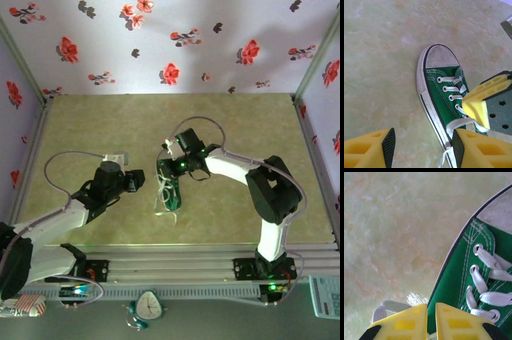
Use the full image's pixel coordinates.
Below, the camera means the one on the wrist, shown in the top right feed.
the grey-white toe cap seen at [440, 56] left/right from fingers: Right 2.7 centimeters
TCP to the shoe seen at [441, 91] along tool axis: 11.8 centimeters
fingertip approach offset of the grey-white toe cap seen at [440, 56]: 16.0 centimeters
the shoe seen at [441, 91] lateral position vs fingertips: Right 2.7 centimeters
